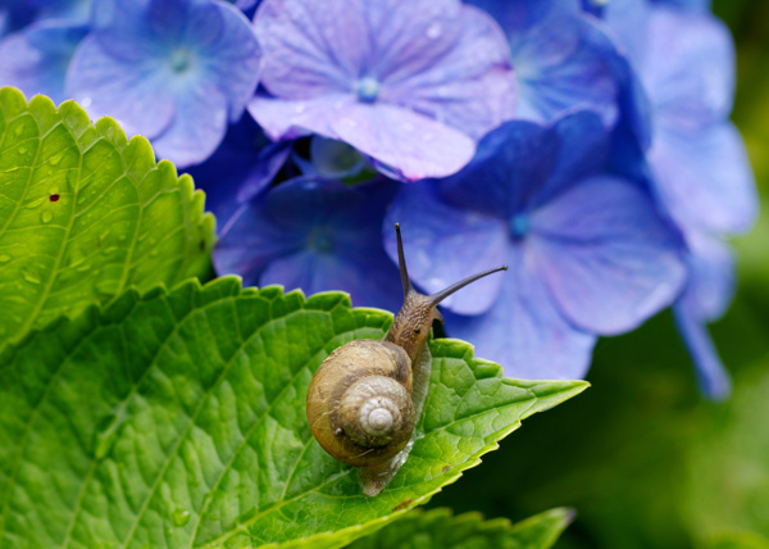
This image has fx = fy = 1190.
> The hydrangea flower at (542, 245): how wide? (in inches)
1.4
